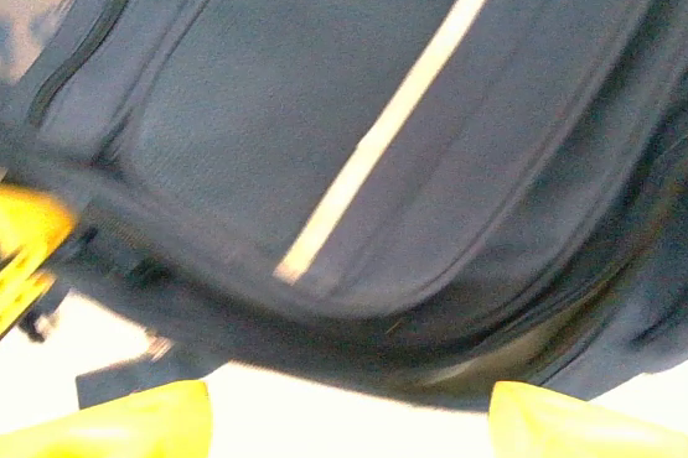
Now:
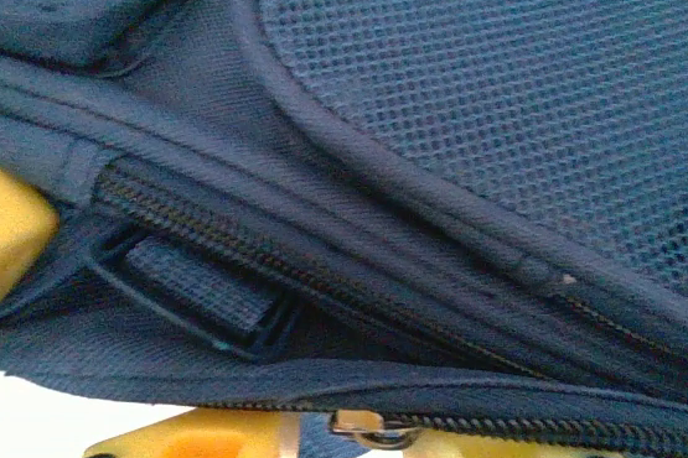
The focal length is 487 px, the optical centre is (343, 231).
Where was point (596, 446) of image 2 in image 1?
on the gripper
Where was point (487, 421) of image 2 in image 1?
on the gripper
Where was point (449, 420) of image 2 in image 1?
on the gripper
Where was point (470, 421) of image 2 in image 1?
on the gripper
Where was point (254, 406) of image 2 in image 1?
on the gripper
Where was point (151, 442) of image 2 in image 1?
on the gripper
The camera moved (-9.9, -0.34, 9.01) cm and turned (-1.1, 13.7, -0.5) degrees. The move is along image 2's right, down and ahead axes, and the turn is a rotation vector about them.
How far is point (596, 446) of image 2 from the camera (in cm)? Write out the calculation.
Same point in image 1: it moves with the camera, so can't triangulate
Estimated depth ~ 6.2 cm
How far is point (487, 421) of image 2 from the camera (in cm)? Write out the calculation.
Same point in image 1: it moves with the camera, so can't triangulate
Estimated depth ~ 6.3 cm
